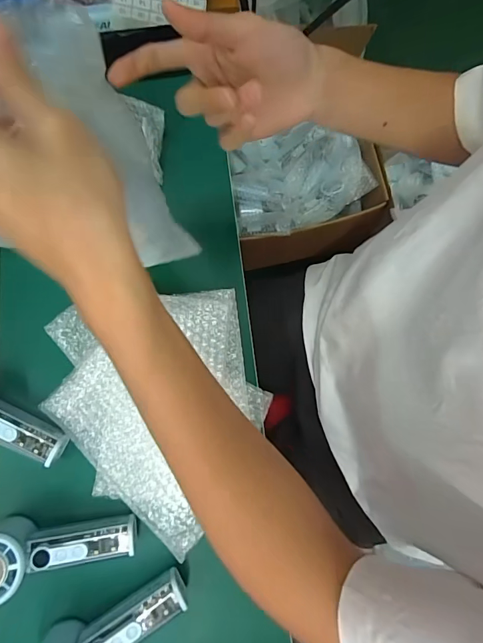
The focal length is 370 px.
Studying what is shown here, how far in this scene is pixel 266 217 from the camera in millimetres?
880

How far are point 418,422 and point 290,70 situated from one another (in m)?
0.274

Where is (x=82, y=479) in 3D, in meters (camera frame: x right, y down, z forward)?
(-0.177, 0.172, 0.419)

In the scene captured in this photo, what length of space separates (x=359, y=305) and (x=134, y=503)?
0.303m

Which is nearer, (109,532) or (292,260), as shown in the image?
(109,532)

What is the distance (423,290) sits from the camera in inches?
11.84

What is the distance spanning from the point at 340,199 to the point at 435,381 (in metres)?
0.745

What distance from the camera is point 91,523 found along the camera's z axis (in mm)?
395

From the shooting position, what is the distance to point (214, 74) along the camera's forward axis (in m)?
0.269

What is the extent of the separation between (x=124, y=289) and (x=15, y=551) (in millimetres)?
324

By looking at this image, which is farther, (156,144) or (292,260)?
(292,260)

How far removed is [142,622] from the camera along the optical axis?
0.362 m

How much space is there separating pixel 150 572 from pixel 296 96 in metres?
0.474

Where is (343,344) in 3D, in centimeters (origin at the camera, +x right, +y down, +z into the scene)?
(10.6, 2.1, 40.7)

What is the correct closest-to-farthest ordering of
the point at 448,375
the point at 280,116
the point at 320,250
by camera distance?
the point at 448,375, the point at 280,116, the point at 320,250

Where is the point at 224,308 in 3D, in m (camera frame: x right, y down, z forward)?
(-0.021, -0.018, 0.427)

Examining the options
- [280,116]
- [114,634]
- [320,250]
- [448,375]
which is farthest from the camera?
[320,250]

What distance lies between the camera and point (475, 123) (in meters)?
0.313

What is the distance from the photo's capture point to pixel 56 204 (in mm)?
144

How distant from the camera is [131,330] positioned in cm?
16.8

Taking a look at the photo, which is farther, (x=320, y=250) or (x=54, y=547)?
(x=320, y=250)

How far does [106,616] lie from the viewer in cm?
37.8

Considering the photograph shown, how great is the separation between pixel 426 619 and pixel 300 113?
1.070ft
